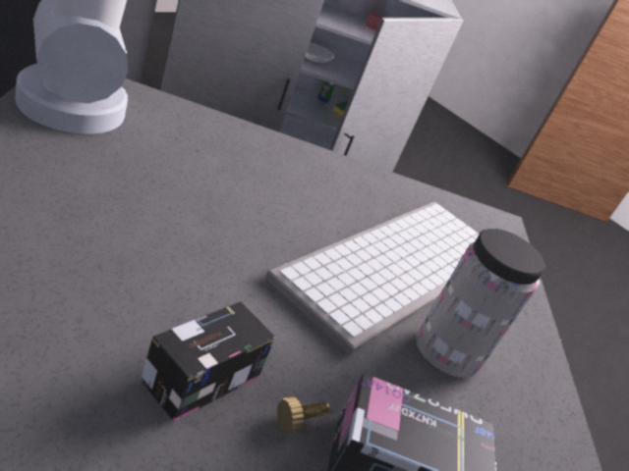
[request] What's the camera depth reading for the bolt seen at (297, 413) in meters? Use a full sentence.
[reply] The estimated depth of the bolt seen at (297, 413) from the camera is 0.562 m.
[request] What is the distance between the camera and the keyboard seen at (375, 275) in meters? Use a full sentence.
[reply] The keyboard seen at (375, 275) has a depth from the camera of 0.777 m.
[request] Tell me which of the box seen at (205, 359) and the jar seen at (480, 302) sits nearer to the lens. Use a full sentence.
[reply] In this photo, of the box seen at (205, 359) and the jar seen at (480, 302), the one closer to the camera is the box.
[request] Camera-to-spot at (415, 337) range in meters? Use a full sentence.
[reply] The spot at (415, 337) is at a depth of 0.738 m.
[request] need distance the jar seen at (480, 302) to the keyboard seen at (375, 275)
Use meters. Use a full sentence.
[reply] The estimated distance from the keyboard seen at (375, 275) to the jar seen at (480, 302) is 0.160 m.
